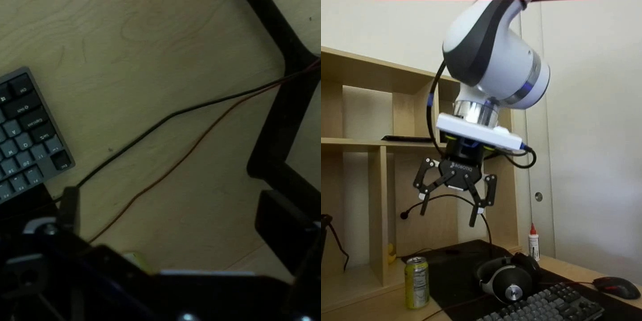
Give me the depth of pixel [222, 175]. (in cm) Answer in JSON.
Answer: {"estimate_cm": 54}
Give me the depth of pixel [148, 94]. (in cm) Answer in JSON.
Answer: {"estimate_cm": 44}
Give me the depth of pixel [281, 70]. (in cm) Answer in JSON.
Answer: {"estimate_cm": 52}
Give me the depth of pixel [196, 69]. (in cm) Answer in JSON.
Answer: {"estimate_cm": 46}
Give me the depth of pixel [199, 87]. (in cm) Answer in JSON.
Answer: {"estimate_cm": 47}
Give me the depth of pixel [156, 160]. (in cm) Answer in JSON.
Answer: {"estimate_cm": 48}
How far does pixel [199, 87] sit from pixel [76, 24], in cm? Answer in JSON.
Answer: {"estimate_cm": 19}
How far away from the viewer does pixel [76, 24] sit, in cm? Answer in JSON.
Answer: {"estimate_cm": 37}
